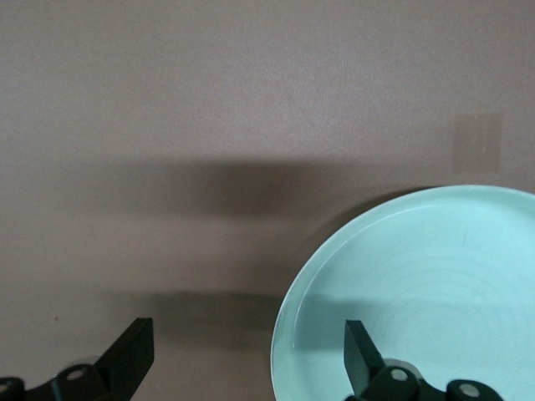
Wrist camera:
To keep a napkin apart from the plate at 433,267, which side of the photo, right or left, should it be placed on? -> left
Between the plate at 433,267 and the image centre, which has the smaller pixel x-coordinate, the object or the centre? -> the centre
